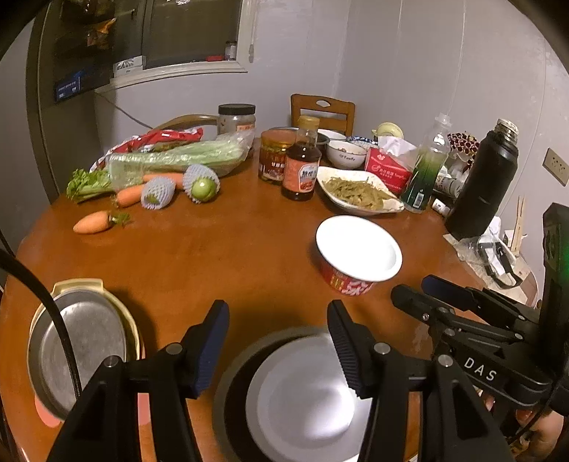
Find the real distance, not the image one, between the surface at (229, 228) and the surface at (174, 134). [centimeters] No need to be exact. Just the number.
26

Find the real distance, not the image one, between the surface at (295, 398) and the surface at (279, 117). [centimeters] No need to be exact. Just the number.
150

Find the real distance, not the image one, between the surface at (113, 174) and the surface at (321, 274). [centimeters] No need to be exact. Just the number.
41

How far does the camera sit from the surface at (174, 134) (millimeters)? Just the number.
408

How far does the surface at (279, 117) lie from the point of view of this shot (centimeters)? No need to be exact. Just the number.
136

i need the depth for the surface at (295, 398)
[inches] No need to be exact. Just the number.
6

